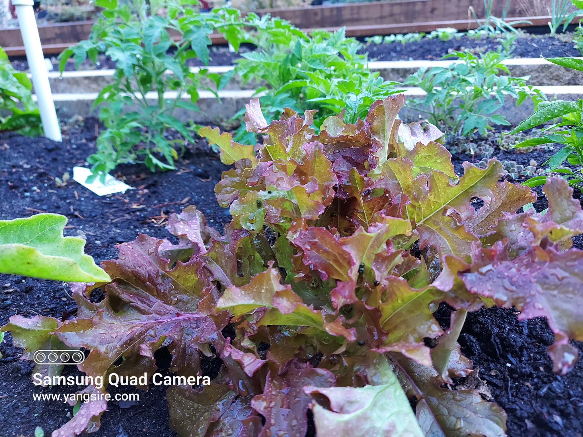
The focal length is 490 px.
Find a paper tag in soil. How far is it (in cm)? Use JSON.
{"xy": [97, 183], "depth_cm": 68.2}
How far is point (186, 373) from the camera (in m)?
0.378
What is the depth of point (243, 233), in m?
0.420
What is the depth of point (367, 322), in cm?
35.1
